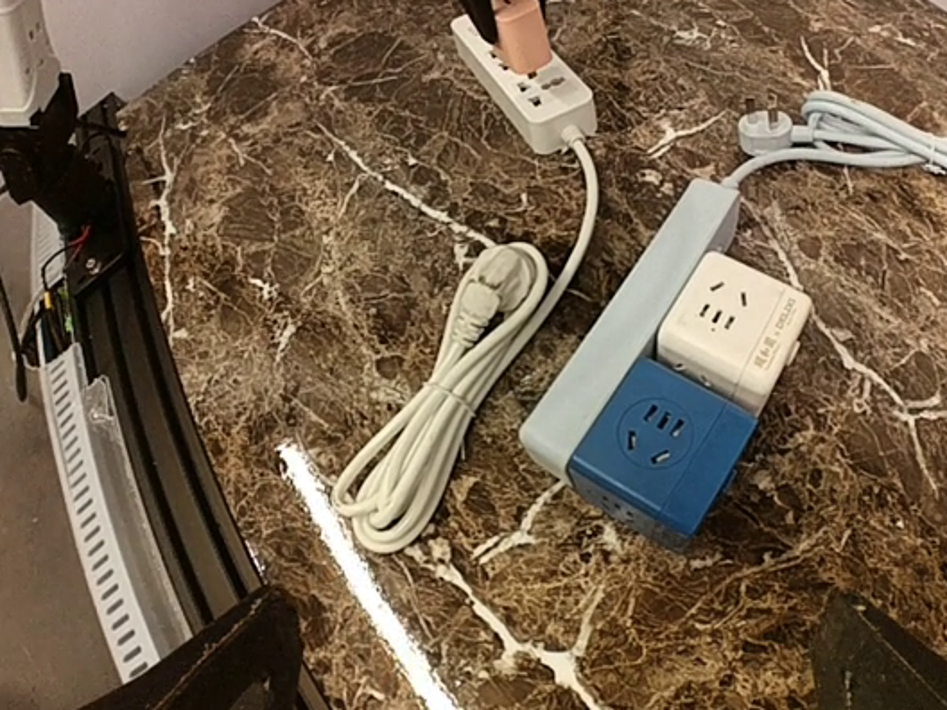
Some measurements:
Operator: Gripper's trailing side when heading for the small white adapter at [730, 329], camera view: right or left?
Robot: left
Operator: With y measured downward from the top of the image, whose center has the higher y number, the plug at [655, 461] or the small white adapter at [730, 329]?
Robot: the plug
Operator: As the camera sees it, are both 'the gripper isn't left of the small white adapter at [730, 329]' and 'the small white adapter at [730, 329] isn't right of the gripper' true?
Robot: no
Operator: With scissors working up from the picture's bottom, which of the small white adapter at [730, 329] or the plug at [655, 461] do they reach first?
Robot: the plug
